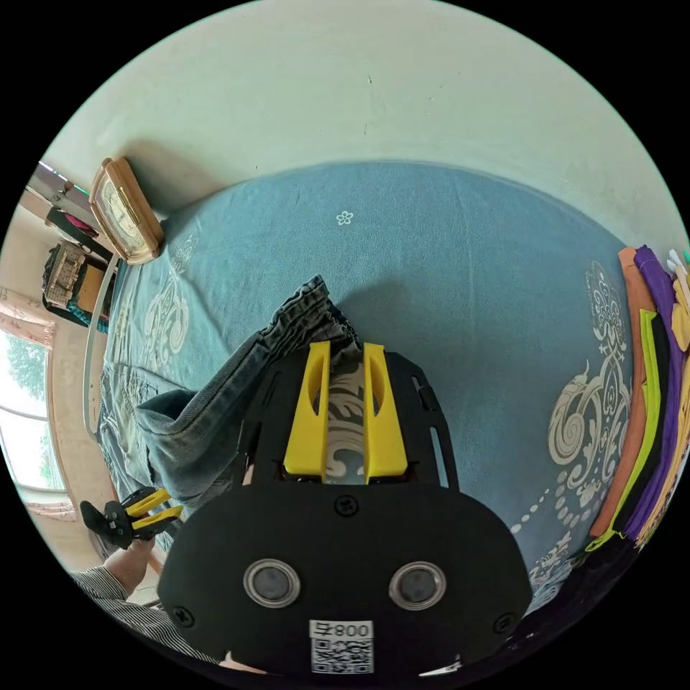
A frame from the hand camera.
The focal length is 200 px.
Query: Let me know the depth of point (348, 184).
Result: About 8.2 in.
Query: Let me know the depth of the blue bedspread at (445, 287).
Result: About 6.6 in.
Query: Let me know the depth of point (268, 192).
Result: About 9.8 in.
